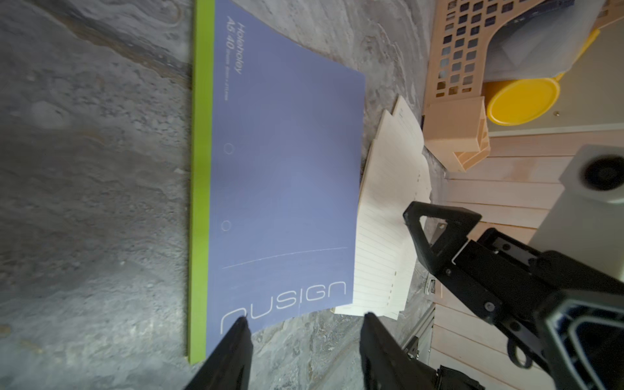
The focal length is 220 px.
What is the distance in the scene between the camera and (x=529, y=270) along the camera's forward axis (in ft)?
0.55

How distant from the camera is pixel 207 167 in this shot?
13.5 centimetres

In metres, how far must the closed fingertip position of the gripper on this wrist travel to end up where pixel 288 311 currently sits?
0.12

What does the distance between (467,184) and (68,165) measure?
0.86 meters

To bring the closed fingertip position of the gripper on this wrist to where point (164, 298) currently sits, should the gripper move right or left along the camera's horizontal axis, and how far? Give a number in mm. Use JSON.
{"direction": "left", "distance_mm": 83}

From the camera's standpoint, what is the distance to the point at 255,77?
0.502 feet

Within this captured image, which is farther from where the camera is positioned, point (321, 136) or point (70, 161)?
point (321, 136)

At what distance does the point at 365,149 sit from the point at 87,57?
0.26 metres

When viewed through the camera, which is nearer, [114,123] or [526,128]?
[114,123]

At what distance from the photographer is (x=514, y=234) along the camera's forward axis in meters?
0.62

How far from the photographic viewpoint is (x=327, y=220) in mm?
224

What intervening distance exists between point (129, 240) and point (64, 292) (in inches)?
1.18

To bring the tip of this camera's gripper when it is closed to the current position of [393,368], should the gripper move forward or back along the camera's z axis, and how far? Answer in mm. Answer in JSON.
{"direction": "back", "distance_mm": 32}

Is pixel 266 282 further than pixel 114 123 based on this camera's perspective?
Yes

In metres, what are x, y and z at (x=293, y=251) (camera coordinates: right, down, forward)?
(-0.011, 0.044, 0.195)

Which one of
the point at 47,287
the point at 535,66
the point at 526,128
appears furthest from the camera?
the point at 526,128

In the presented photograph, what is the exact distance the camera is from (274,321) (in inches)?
7.52

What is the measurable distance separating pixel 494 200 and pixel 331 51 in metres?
0.70

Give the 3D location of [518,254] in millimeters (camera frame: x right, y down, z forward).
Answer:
(173, 42, 177)

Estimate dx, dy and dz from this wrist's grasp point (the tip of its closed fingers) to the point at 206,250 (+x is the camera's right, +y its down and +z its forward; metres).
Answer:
(-0.063, -0.020, 0.044)

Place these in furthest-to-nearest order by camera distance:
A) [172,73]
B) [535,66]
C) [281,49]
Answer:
1. [535,66]
2. [281,49]
3. [172,73]

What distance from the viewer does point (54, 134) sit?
9.0 cm

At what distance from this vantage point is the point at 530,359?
15.6 cm

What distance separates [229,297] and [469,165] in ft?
2.35

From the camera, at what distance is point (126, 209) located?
0.11 m

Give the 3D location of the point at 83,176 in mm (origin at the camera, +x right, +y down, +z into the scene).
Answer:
(-100, -10, 98)

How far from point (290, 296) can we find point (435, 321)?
0.77 meters
